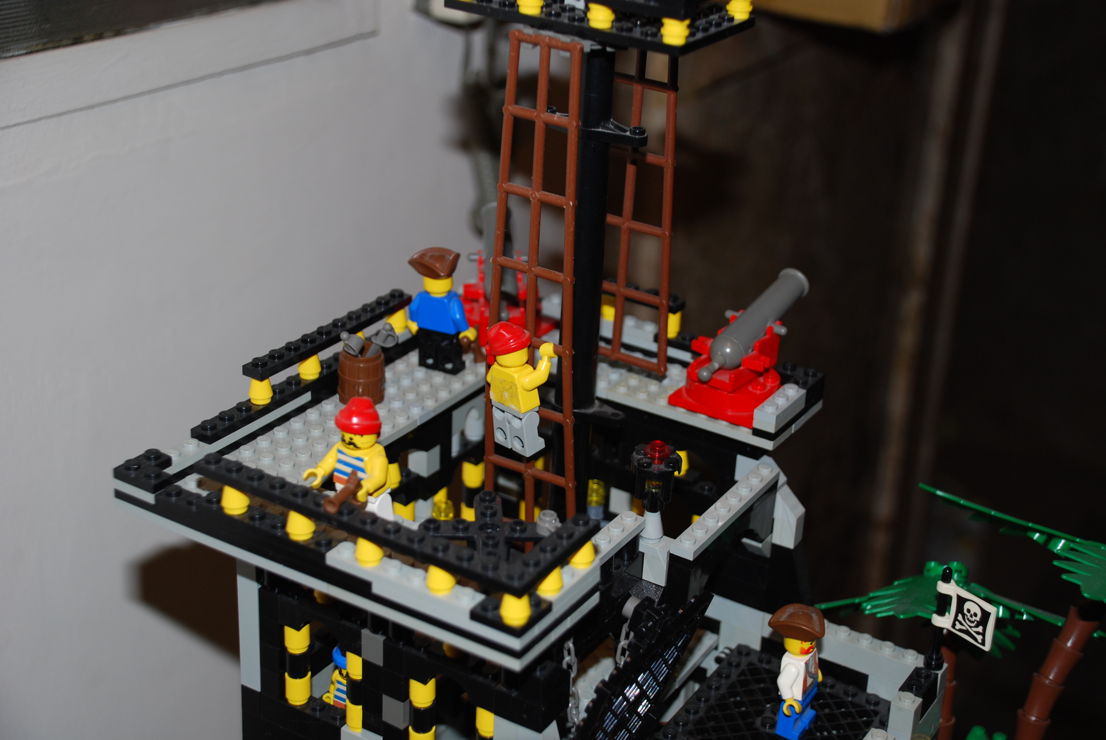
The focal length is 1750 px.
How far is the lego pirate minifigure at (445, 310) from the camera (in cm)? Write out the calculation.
Edges: (425, 248), (455, 374)
Physical size: about 4.5 cm
Apparent size = sqrt((455 - 425)^2 + (374 - 248)^2) = 130 px
Depth = focal length * physical size / apparent size = 1750 * 4.5 / 130 = 60.6 cm
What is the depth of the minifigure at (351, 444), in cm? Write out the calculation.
Edges: (358, 396), (359, 501)
Physical size: about 3.0 cm
Apparent size = sqrt((359 - 358)^2 + (501 - 396)^2) = 105 px
Depth = focal length * physical size / apparent size = 1750 * 3.0 / 105 = 50.0 cm
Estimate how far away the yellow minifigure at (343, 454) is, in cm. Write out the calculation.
Edges: (358, 396), (358, 501)
Physical size: about 3.0 cm
Apparent size = 501 - 396 = 105 px
Depth = focal length * physical size / apparent size = 1750 * 3.0 / 105 = 50.0 cm
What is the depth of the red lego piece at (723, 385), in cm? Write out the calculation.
Edges: (674, 391), (777, 390)
Physical size: about 3.5 cm
Apparent size = sqrt((777 - 674)^2 + (391 - 390)^2) = 103 px
Depth = focal length * physical size / apparent size = 1750 * 3.5 / 103 = 59.5 cm
